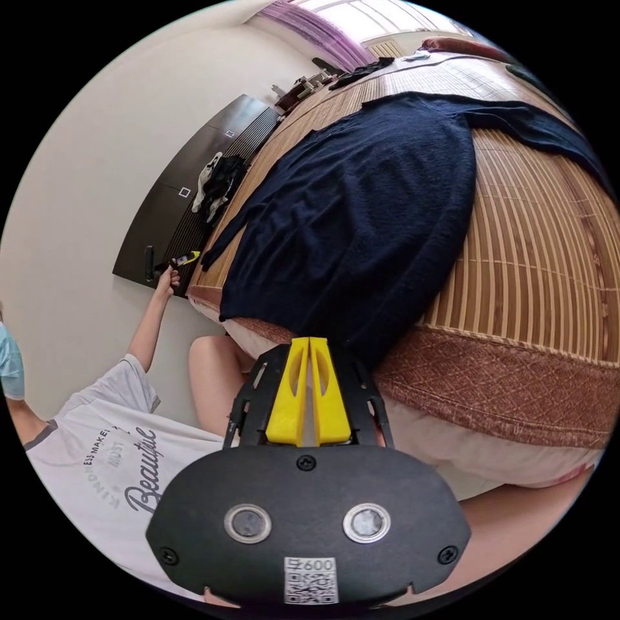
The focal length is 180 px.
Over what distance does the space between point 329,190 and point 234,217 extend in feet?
1.740

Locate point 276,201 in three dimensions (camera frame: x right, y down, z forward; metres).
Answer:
(-0.087, -0.296, 0.405)

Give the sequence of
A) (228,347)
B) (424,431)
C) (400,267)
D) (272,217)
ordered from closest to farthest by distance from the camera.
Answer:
(424,431), (400,267), (272,217), (228,347)

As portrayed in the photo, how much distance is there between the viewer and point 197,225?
122.5 cm

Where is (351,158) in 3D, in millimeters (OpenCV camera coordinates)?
(80, -304, 263)

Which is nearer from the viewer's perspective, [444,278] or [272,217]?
[444,278]

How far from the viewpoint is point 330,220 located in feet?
0.842

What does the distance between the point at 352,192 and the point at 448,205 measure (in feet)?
0.484

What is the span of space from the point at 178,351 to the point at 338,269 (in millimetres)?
1361

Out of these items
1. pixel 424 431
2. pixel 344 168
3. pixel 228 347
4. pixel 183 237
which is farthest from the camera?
pixel 183 237

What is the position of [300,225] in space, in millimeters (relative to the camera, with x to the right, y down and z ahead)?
(-16, -157, 288)

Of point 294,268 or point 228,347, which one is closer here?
point 294,268

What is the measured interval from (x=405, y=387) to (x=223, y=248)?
735 mm

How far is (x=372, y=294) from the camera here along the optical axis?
0.588 ft

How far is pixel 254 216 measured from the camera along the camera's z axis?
500 mm

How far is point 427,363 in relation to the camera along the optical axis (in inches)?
5.14

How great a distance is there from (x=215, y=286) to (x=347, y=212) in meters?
0.526

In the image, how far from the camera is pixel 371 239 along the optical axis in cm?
19.4

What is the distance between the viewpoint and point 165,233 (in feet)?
3.518

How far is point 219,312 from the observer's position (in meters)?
0.484

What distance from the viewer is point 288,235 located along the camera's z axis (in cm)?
31.3

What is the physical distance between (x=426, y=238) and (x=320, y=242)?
0.151 m

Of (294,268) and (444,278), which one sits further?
(294,268)
